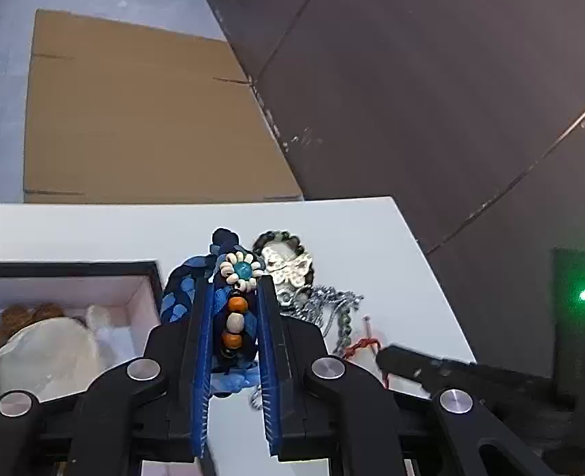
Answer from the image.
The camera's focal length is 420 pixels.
Prompt: Does the gap between the lens and the dark wall at (503,34) exceed 40 centimeters? Answer yes or no.
Response: yes

Prompt: how far behind the pale pouch at (47,351), depth-wise, is the point at (494,303)? Reply in plain English.
Response: 56.3 centimeters.

Prompt: How far away from the viewer does the white table at (122,235) sit? Reply in plain English.
Response: Estimated at 27.1 centimeters.

Prompt: What's the distance to the open black jewelry box at (58,293) from the camera position? Reply in plain English.
Response: About 19.3 centimeters.

Prompt: how far between the white table at (122,235) and the dark wall at (503,34)
Reply in plain English.
Response: I'd say 76.6 centimeters.

Prompt: If you measured from the camera, how much farther would the point at (319,90) be than the point at (58,368)? Reply in plain English.
Response: About 89.0 centimeters.

Prompt: the point at (171,176) further from lens than the point at (126,305)
Answer yes or no.
Response: yes

Prompt: Which one is more distant from the lens: the point at (173,416) or the point at (402,280)? Reply in plain English.
Response: The point at (402,280) is further.

